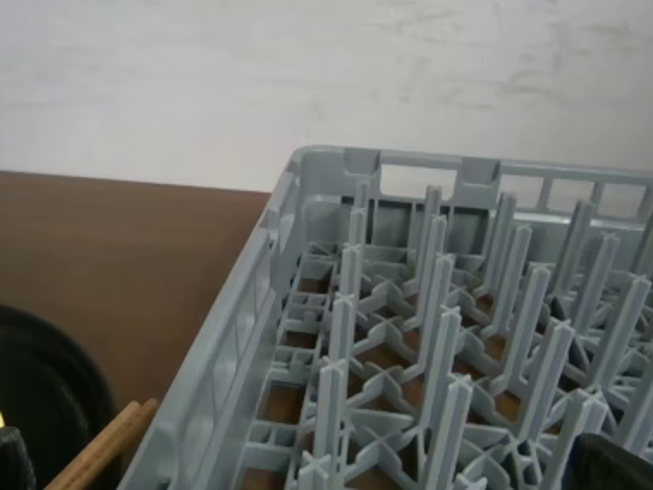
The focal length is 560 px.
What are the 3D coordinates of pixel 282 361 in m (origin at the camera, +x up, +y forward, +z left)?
(-0.077, 0.365, 0.029)

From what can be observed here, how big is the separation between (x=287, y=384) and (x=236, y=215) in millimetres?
278

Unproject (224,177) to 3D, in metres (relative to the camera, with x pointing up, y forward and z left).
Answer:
(0.078, 0.646, 0.120)

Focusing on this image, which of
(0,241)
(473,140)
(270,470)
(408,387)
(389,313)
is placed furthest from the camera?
(473,140)

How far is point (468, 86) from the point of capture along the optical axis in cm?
57.6

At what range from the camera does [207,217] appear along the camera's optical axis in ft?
1.912

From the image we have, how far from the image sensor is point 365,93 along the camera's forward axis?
1.925 ft

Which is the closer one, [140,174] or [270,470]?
[270,470]

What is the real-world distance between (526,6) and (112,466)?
0.520 meters

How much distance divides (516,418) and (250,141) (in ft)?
1.348

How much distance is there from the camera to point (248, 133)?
61.8 centimetres

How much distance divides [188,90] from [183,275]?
9.15 inches

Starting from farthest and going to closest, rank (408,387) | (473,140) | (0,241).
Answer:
(473,140) > (0,241) > (408,387)

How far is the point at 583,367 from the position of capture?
1.224ft

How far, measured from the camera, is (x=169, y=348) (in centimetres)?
38.9

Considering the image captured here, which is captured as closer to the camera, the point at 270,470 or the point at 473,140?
the point at 270,470

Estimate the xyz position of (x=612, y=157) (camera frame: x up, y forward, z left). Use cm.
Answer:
(9.1, 59.8, -29.7)

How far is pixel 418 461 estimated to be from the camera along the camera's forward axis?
0.968 feet

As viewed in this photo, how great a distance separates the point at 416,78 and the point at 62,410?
44.4 centimetres

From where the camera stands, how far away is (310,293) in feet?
1.419

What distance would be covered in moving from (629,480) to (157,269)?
1.475ft

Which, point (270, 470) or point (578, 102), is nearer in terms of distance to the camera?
point (270, 470)

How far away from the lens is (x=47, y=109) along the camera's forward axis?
2.063ft
